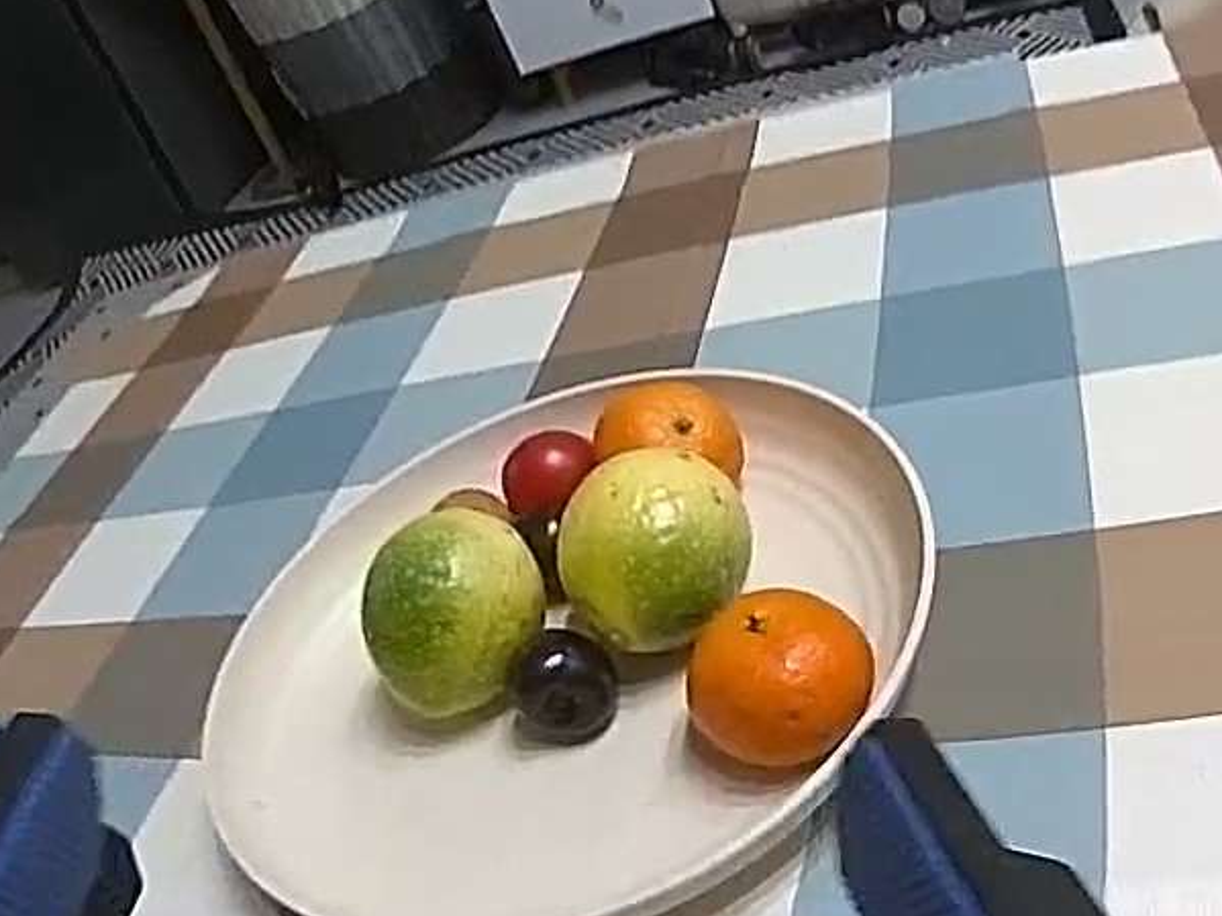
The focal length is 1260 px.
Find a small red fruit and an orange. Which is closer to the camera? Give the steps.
Small red fruit: at (537, 460), depth ~ 35.7 cm
Orange: at (776, 664), depth ~ 25.4 cm
Comparison: 25.4 < 35.7
Closer to the camera: orange
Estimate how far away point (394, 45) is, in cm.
203.0
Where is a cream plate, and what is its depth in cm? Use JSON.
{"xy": [368, 819], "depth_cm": 31.1}
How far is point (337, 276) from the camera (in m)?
0.632
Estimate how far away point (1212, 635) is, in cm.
24.4
